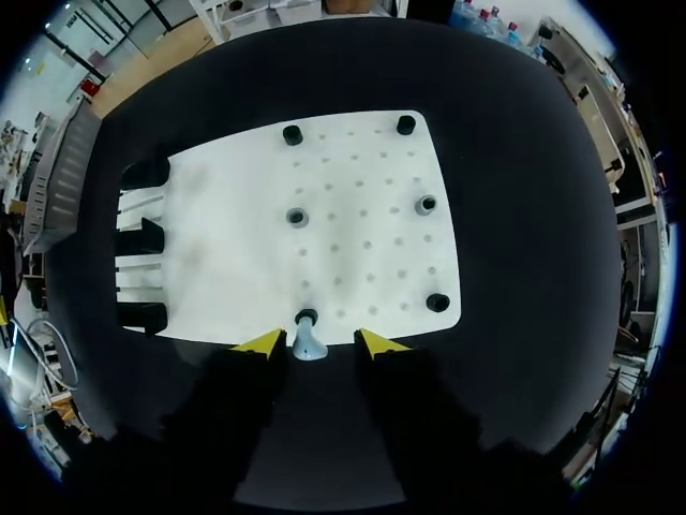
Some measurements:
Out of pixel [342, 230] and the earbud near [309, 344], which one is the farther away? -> Pixel [342, 230].
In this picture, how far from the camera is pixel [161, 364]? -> 15 centimeters.
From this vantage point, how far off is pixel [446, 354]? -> 13 centimeters.
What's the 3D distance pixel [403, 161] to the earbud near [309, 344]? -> 13 centimeters.
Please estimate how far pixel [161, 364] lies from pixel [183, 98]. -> 28 centimeters.
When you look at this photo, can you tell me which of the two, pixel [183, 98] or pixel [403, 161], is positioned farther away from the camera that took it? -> Pixel [183, 98].
